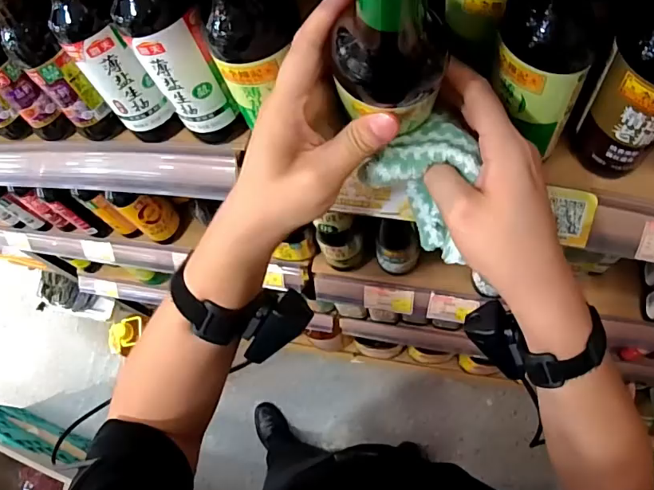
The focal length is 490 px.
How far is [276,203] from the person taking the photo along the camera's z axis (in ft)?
0.967

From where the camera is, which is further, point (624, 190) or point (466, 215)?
point (624, 190)

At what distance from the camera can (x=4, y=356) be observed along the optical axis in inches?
68.79

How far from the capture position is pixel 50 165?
51.8 centimetres

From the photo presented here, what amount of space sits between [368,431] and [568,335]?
139.5 centimetres

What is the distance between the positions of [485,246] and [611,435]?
0.201 metres

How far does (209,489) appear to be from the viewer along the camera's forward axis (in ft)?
4.815

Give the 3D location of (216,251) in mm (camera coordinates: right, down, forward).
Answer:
(-76, 4, 331)

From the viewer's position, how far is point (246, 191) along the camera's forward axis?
30.4 centimetres

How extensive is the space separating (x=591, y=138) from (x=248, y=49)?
27.7cm

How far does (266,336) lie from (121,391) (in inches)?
5.51

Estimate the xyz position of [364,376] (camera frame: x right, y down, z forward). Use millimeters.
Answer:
(127, 436, 1596)

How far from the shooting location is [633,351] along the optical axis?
88.3 centimetres

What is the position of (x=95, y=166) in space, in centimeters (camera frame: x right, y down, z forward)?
(-26.1, -9.3, 50.8)

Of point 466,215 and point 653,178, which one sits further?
point 653,178

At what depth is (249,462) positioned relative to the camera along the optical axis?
1.497 meters

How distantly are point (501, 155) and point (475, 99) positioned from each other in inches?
1.52

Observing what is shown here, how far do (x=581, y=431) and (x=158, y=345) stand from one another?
1.128ft

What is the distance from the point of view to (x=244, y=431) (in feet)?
5.087

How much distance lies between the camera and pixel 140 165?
19.51 inches
